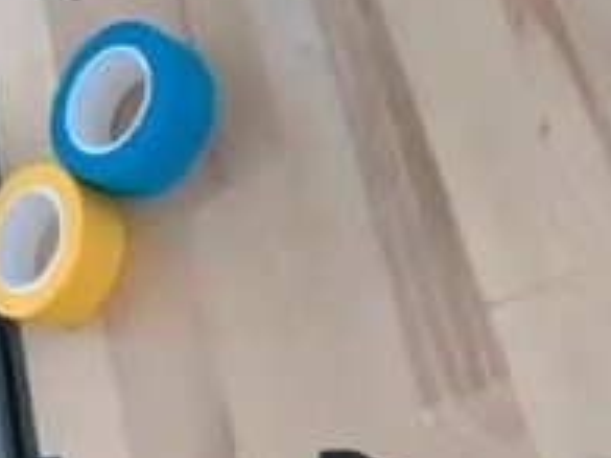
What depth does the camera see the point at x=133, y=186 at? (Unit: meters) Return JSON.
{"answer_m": 0.376}
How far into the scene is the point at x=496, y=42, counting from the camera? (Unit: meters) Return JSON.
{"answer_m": 0.330}
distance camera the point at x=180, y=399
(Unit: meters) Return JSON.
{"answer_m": 0.357}
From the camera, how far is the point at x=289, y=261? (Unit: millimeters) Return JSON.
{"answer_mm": 348}
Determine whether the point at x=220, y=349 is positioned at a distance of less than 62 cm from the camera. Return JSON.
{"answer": true}
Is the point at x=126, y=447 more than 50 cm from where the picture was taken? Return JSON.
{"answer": false}
